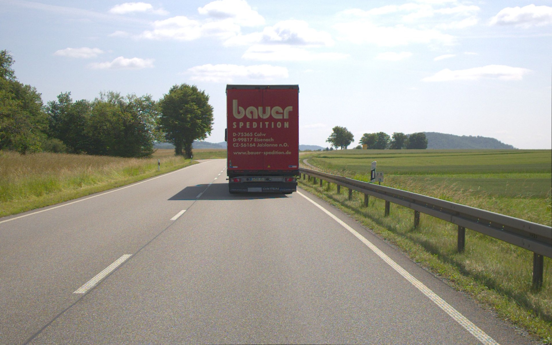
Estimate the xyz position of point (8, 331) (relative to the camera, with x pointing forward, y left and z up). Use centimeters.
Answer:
(855, 230, -140)

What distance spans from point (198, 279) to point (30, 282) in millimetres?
2000

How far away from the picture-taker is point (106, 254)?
49.0 feet

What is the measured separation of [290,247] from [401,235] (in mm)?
2742

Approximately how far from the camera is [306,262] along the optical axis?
14.1m

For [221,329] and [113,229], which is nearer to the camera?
[221,329]

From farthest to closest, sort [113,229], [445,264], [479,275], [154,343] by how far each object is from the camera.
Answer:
[113,229] > [445,264] > [479,275] > [154,343]

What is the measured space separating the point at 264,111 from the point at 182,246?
1800 centimetres

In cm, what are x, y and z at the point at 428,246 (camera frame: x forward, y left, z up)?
(1560, -245, -123)

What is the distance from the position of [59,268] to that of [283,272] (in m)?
3.01

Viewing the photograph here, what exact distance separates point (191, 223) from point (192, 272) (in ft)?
28.4

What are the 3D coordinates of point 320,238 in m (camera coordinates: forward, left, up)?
(17.98, -0.84, -1.26)

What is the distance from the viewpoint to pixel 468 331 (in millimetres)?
8543

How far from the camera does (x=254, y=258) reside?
47.7 ft

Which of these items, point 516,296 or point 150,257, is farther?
point 150,257

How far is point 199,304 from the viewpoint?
33.0ft

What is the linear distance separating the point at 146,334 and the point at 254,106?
25.7m

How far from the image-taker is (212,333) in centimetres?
846

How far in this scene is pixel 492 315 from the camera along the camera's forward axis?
31.4 ft

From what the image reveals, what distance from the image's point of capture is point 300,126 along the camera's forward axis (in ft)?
111

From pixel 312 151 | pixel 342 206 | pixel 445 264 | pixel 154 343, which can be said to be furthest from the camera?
pixel 312 151

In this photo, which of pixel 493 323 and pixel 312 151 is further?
pixel 312 151

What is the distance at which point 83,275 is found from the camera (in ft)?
40.8
